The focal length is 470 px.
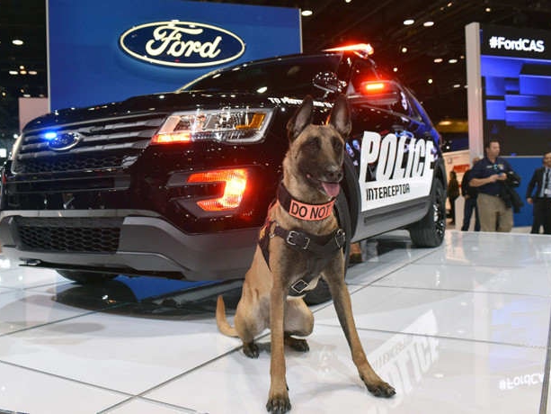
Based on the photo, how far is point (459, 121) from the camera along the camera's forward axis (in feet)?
71.7

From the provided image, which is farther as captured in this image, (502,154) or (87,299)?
(502,154)

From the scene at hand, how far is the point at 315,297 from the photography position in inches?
110

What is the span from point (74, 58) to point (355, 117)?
4376 mm

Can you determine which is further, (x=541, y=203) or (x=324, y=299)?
(x=541, y=203)

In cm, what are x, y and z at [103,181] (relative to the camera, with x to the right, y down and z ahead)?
(-90, -13, 243)

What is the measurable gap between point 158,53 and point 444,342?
215 inches

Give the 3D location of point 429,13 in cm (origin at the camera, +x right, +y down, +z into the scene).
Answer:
(365, -458, 1106)

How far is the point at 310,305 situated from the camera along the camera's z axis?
9.34 feet

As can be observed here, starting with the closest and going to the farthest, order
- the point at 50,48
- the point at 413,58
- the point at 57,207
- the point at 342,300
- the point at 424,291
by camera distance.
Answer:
the point at 342,300 < the point at 57,207 < the point at 424,291 < the point at 50,48 < the point at 413,58

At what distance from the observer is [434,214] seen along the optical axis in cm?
497

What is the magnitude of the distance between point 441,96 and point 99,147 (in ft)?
66.9

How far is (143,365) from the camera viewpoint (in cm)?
196

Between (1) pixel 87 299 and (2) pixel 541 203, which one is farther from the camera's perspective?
(2) pixel 541 203

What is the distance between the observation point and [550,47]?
1010 cm

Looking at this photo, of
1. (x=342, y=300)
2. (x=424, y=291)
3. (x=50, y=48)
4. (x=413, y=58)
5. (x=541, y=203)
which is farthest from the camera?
(x=413, y=58)

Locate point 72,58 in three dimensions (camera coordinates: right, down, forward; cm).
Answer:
(-258, -188, 590)

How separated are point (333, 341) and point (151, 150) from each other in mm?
1298

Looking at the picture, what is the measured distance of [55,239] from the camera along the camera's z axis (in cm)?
271

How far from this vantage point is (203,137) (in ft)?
7.72

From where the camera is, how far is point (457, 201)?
494 inches

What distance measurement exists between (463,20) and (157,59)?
350 inches

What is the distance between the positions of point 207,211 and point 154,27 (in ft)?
15.9
